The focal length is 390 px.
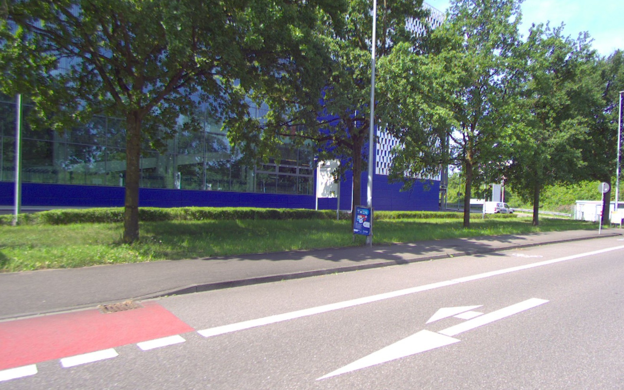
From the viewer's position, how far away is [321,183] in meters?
27.3

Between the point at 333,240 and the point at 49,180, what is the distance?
24994 mm

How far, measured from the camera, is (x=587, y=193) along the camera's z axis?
61737 millimetres

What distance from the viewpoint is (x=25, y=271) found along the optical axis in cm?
741

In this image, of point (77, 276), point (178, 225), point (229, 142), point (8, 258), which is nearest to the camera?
point (77, 276)

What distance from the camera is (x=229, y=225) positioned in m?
18.4

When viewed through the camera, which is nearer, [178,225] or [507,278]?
[507,278]

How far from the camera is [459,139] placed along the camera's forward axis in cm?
2584

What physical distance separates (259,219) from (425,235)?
417 inches

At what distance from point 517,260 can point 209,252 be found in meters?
8.47

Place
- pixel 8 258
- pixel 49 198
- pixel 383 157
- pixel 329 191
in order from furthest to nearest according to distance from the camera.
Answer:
pixel 383 157 > pixel 49 198 > pixel 329 191 > pixel 8 258

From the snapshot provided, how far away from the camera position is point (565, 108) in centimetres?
3049

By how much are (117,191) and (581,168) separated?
113 feet

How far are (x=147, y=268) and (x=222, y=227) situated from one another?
9787 mm

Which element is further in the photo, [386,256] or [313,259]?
[386,256]

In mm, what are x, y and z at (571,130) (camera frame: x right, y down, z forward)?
(17731, -4240, 26735)

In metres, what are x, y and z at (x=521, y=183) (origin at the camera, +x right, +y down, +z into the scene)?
(17.77, -0.93, 33.24)

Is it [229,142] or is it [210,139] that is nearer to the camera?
[229,142]

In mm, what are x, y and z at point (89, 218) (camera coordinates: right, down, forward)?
(-9823, 1017, 17479)

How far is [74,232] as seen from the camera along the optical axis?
1457 centimetres

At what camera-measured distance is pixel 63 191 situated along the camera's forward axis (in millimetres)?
29020

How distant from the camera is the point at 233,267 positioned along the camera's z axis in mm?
8499

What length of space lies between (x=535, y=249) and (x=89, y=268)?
1417cm
